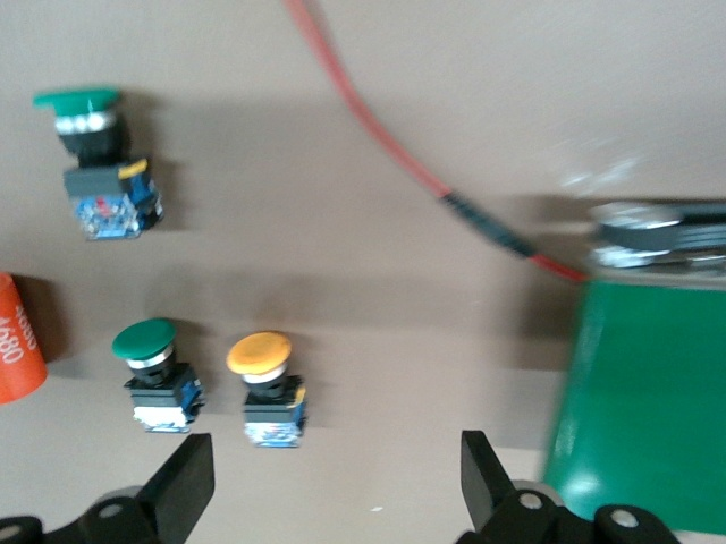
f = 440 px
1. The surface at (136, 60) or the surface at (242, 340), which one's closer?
Should be the surface at (136, 60).
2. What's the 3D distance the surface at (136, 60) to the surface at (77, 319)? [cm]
I get 18.5 centimetres.
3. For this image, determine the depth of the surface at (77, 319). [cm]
Roughly 31.0 centimetres.
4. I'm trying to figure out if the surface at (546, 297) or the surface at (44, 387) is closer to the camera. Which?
the surface at (546, 297)
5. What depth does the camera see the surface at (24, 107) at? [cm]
24.8 centimetres or so.
